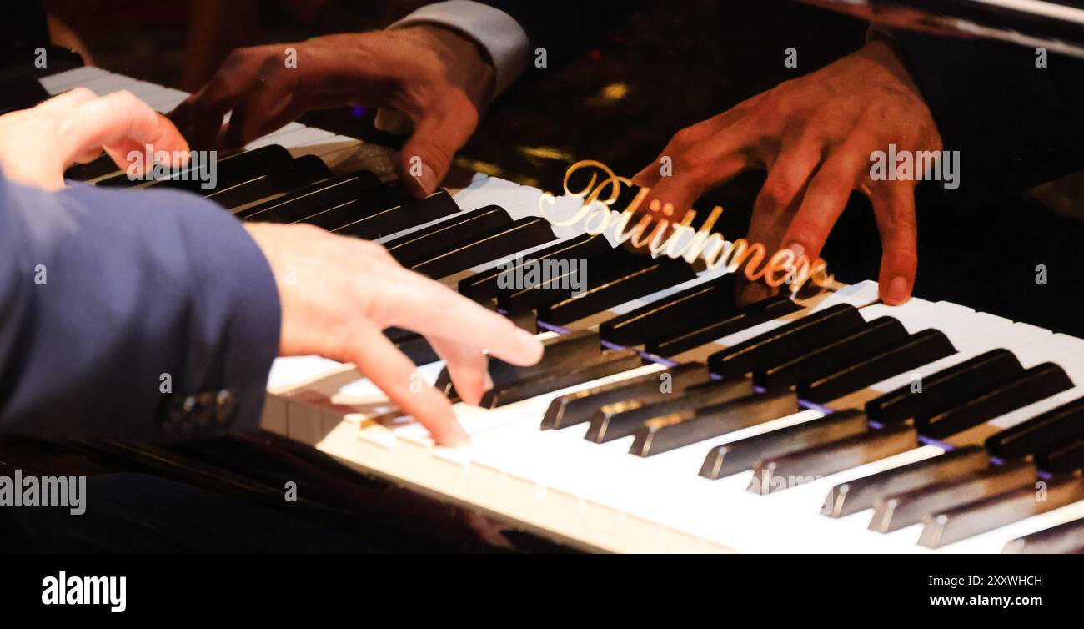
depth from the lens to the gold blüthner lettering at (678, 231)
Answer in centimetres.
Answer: Its depth is about 90.4 centimetres.
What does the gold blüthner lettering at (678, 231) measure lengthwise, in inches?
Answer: 5.3 inches.
